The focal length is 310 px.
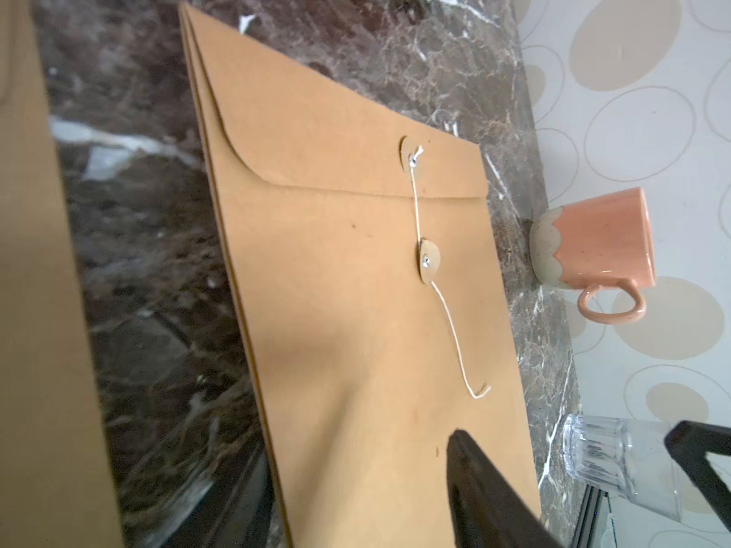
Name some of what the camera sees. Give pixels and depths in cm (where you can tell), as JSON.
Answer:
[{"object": "clear glass", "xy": [611, 455]}, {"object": "pink mug", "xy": [602, 238], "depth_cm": 29.1}]

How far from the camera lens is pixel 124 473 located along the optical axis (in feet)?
0.269

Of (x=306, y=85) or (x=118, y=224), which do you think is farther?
(x=306, y=85)

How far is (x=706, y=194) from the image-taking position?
0.367 m

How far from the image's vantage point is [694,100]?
0.360m

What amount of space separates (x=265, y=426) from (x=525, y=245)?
322mm

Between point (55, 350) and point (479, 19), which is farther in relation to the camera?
point (479, 19)

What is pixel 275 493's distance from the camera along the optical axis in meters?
0.097

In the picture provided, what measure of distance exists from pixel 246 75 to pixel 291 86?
20 mm

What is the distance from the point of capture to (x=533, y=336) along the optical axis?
0.323m

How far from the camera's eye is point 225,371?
0.340 ft

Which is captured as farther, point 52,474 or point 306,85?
point 306,85

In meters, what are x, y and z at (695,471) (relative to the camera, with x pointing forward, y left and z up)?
(0.150, -0.158, -0.089)

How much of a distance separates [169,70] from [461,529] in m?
0.160

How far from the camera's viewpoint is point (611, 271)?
0.957 feet

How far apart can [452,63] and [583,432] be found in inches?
15.26

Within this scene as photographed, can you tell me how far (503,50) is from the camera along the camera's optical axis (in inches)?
13.82

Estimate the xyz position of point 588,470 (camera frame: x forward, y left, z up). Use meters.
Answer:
(0.346, -0.247, -0.204)
